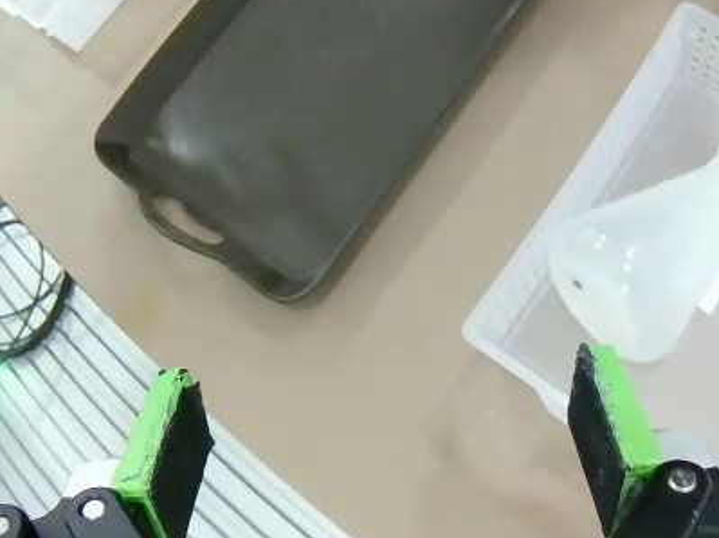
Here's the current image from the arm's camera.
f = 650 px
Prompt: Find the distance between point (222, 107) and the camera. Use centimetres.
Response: About 57.8 centimetres

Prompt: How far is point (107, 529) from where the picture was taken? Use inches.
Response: About 3.5 inches

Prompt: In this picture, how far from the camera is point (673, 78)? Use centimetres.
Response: About 45.8 centimetres

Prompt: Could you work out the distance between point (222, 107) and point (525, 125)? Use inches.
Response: About 10.7 inches

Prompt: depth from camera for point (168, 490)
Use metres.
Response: About 0.108 metres

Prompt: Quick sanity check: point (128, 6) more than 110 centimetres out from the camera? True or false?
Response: False

